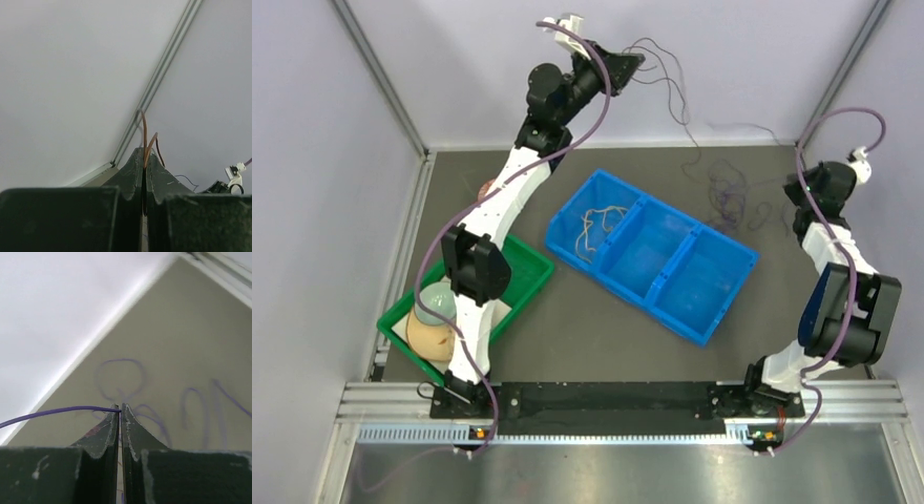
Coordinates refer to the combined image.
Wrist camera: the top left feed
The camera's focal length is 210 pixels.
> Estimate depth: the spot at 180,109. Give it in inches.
Depth: 27.4 inches.
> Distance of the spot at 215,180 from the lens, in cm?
The spot at 215,180 sits about 67.9 centimeters away.
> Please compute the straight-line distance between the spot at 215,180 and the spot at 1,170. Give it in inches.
That's roughly 24.3 inches.
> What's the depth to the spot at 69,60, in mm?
It's about 393 millimeters away.
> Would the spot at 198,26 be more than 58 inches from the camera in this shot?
no
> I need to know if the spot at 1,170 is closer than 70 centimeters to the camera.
yes
